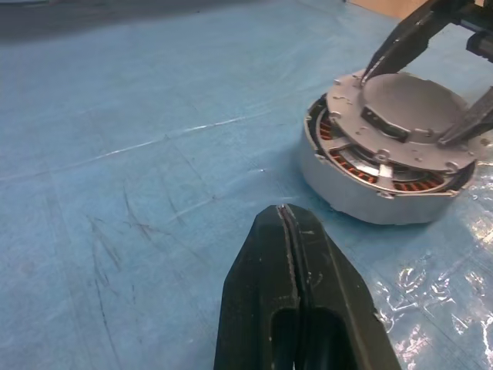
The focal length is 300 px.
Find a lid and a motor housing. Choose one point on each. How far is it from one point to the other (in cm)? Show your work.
Lid: at (400, 115), depth ≈ 16.7 cm
Motor housing: at (362, 196), depth ≈ 15.4 cm
Difference in the image plane ≈ 5.3 cm
Depth difference = 16.7 - 15.4 = 1.3 cm
Distance = √(difference in the image plane² + depth difference²) = √(5.3² + 1.3²) = 5.5 cm
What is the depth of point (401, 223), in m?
0.16
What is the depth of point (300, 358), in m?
0.07
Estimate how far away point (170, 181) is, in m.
0.19
